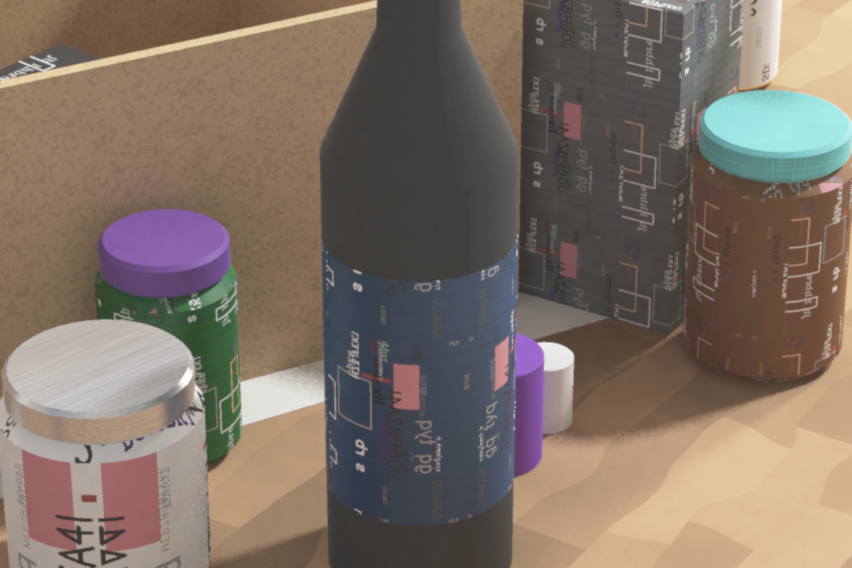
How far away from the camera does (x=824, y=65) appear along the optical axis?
1612 millimetres

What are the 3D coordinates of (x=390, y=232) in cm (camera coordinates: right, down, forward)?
(-1.3, -1.9, 107.6)

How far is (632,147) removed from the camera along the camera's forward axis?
1312mm

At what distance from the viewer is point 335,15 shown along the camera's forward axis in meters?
1.25

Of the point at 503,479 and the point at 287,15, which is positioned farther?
the point at 287,15

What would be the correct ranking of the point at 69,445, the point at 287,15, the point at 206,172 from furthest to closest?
the point at 287,15, the point at 206,172, the point at 69,445

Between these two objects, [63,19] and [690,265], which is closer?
[690,265]

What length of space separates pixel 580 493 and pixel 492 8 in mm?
223

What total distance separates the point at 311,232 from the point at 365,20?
10.2 cm

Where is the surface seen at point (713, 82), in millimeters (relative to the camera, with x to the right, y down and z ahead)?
(131, -92, 1316)

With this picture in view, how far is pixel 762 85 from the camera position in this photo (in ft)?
5.18

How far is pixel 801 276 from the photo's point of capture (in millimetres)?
1279

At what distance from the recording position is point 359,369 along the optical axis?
111.1 centimetres

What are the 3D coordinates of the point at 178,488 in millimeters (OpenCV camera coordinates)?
(-97, 80, 1130)

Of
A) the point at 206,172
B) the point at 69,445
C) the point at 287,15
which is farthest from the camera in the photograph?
the point at 287,15

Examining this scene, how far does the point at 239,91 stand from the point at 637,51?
7.17 inches

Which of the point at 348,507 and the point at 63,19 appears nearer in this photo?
the point at 348,507

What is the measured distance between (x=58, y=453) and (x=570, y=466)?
24.7 cm

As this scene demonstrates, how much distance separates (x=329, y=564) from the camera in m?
1.18

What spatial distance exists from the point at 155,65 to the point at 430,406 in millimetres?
210

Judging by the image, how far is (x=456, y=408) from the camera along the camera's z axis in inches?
43.85

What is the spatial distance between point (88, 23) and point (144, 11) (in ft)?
0.11

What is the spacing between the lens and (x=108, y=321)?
116.2cm
